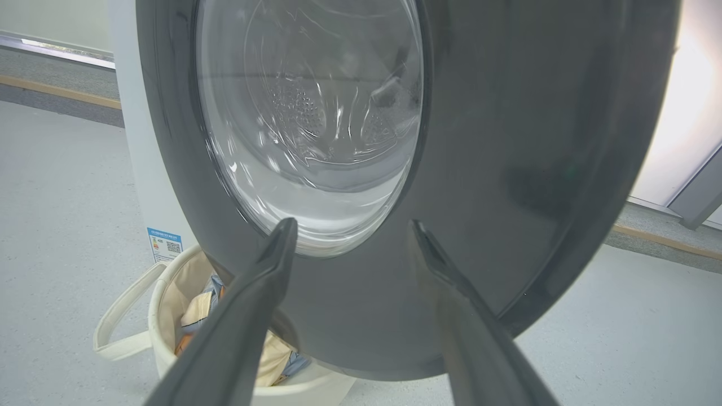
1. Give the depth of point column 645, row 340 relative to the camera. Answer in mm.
approx. 805mm
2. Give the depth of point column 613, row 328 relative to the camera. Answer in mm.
approx. 821mm
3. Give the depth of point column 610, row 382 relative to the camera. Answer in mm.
approx. 662mm
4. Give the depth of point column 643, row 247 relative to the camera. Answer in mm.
approx. 1221mm
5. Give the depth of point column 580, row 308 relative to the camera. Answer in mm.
approx. 863mm
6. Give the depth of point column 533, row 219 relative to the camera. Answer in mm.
approx. 115mm
